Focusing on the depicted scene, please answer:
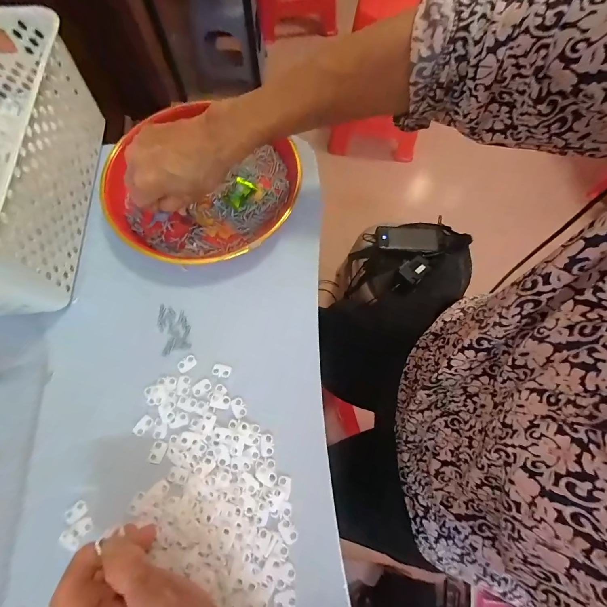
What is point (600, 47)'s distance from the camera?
17.2 centimetres

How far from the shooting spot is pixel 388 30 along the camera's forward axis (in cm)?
23.4

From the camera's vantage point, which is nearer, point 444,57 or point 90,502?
point 444,57

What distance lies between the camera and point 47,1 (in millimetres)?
1290

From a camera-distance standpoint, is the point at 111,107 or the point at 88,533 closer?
the point at 88,533

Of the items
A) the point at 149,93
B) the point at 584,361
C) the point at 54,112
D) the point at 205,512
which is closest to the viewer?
the point at 584,361

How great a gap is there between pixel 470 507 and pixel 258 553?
0.215 meters

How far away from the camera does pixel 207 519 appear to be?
0.842 ft

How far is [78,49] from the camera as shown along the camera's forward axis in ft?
4.720

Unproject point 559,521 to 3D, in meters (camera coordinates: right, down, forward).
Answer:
(0.153, 0.131, 0.186)

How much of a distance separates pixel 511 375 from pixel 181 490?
296 millimetres

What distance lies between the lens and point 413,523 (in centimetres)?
38.3

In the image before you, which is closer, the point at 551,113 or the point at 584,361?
the point at 584,361

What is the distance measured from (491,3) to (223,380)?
0.361 m

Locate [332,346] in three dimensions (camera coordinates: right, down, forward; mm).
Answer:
(55, 80, 578)

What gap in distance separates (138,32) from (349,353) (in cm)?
172.8

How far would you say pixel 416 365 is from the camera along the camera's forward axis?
1.341ft

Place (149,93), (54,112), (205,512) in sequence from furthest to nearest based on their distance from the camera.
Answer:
(149,93) → (54,112) → (205,512)

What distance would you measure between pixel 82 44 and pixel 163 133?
5.856ft

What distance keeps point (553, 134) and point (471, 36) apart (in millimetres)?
93

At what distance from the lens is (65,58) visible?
32.2 cm

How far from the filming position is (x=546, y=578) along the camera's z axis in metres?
0.218

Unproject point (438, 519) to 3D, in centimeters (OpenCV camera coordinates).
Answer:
(15.3, 24.4, 35.1)
